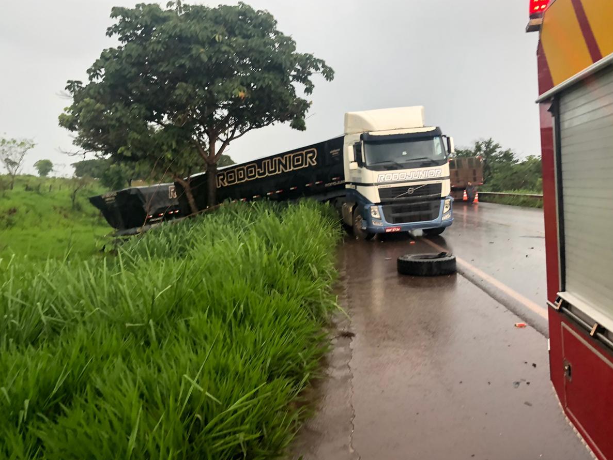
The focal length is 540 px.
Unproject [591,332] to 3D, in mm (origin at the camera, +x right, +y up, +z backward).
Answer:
(1185, -425, -2240)

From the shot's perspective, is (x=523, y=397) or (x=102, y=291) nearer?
(x=523, y=397)

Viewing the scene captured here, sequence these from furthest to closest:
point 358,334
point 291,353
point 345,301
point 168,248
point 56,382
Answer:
point 168,248, point 345,301, point 358,334, point 291,353, point 56,382

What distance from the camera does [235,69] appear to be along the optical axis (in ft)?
65.4

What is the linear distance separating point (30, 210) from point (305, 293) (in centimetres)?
2245

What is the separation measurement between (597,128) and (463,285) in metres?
6.20

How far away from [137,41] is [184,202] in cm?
677

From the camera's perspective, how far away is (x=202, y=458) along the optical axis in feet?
8.62

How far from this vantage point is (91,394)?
9.00ft

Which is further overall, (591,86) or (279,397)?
(279,397)

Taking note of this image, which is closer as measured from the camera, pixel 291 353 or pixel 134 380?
pixel 134 380

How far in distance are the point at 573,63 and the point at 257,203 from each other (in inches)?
551

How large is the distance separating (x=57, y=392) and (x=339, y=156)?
1536 cm

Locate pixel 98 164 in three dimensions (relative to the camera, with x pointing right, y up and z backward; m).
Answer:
(-9.72, 3.06, -25.09)

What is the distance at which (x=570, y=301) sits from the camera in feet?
8.24

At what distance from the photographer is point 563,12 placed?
242 centimetres

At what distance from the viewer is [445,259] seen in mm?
8957

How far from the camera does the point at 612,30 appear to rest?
6.33 feet

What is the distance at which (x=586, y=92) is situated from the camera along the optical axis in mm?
2241

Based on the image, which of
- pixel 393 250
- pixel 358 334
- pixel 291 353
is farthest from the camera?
pixel 393 250

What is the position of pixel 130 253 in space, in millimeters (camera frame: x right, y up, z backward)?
(-2820, -377, -8604)

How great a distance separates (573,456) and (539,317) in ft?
10.8

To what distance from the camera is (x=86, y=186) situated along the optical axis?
1148 inches
